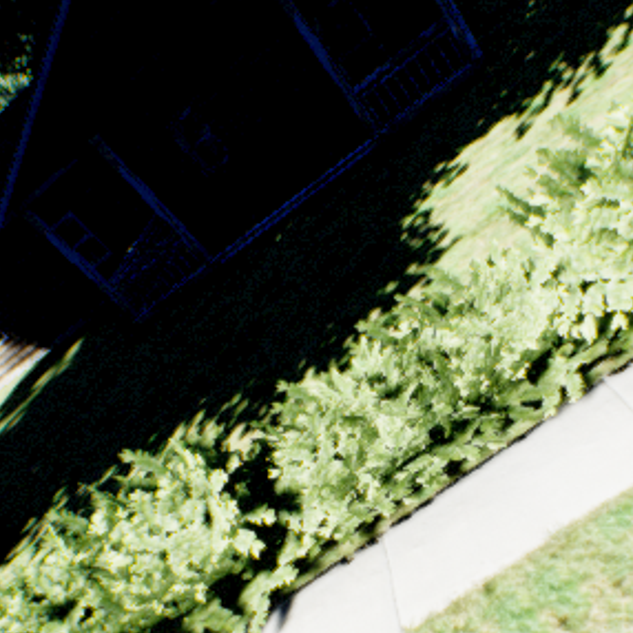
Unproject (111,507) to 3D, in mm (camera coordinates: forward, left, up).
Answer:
(7377, 2046, -1998)

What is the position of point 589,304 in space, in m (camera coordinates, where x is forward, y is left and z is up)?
(5.29, -2.09, 0.08)

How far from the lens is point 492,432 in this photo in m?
5.46

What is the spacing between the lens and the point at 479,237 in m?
9.27

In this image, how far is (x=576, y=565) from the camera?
13.4 ft

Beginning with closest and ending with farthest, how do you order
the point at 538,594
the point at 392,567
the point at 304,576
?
the point at 538,594 < the point at 392,567 < the point at 304,576

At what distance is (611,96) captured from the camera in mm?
9864

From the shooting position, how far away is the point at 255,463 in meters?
6.46

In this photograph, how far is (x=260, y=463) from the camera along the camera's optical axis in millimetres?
6501

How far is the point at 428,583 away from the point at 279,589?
5.68ft

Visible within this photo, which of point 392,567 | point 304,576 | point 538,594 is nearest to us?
point 538,594

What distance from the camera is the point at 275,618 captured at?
5.83m

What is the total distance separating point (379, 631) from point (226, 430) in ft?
18.1

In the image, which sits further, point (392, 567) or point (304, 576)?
point (304, 576)

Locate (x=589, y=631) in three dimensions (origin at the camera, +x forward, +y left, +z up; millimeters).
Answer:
(3651, -1573, -1818)

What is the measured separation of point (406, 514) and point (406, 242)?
591 cm

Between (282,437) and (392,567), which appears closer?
(392,567)

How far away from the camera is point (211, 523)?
6167 millimetres

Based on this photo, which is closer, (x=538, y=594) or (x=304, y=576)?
(x=538, y=594)

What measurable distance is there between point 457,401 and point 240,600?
2.63 metres

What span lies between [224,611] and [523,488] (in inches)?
110

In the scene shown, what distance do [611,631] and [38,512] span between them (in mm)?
11687

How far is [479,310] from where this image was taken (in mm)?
5907
